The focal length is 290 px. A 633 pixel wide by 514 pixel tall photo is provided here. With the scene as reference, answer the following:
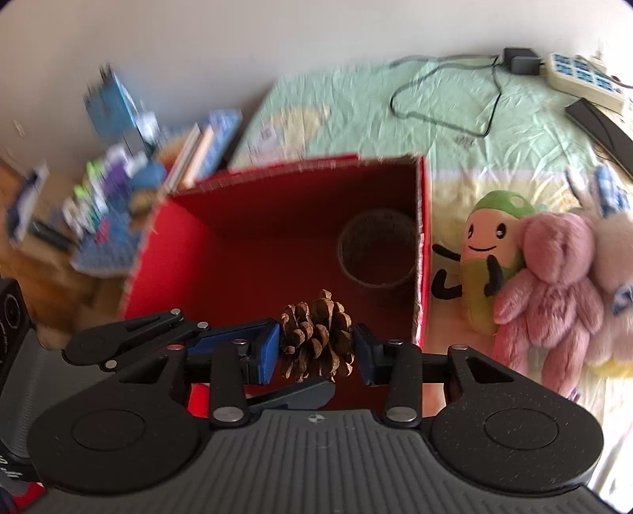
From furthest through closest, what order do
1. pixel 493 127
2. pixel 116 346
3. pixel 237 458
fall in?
pixel 493 127 > pixel 116 346 > pixel 237 458

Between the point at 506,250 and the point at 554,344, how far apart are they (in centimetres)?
8.8

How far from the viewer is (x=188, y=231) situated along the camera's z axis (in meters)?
0.34

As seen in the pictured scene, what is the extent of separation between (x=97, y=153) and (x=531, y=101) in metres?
1.45

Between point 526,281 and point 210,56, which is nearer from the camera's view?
point 526,281

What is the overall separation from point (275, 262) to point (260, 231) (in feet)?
0.15

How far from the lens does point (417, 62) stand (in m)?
0.45

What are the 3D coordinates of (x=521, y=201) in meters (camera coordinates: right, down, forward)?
(0.194, -0.052, 0.229)

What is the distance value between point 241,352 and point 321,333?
4.4 centimetres

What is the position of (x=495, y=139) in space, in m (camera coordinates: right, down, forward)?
(0.243, -0.160, 0.328)

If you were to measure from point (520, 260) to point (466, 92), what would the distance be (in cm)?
33.0

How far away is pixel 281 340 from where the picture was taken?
12.8 centimetres

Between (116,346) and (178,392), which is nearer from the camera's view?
(178,392)

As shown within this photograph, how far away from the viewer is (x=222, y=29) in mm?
460

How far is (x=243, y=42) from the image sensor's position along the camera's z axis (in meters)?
0.49

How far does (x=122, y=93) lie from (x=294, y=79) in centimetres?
49.4

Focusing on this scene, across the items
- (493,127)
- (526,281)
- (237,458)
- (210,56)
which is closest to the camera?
(237,458)

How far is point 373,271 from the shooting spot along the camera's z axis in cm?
31.0

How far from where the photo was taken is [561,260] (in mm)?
152

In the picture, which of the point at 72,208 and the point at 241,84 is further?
the point at 72,208

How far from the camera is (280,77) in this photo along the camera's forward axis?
1.875 feet

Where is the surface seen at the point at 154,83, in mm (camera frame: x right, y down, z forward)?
(-447, -473, 613)

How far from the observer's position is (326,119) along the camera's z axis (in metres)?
0.47
